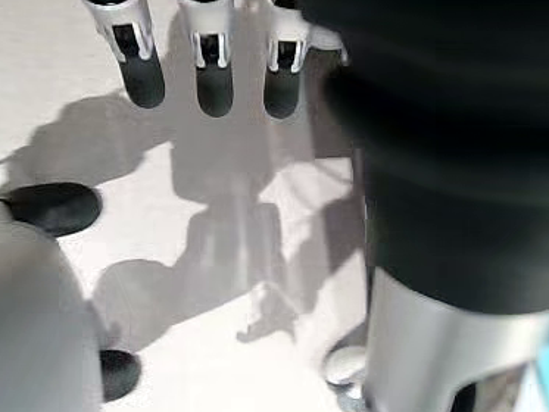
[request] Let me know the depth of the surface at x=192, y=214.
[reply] 0.650 m or so.
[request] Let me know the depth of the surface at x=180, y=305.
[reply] 0.649 m or so.
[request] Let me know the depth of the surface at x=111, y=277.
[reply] 0.608 m or so.
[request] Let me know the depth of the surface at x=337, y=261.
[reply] 0.746 m or so.
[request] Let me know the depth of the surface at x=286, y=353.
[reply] 0.723 m or so.
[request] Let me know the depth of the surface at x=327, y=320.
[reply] 0.748 m or so.
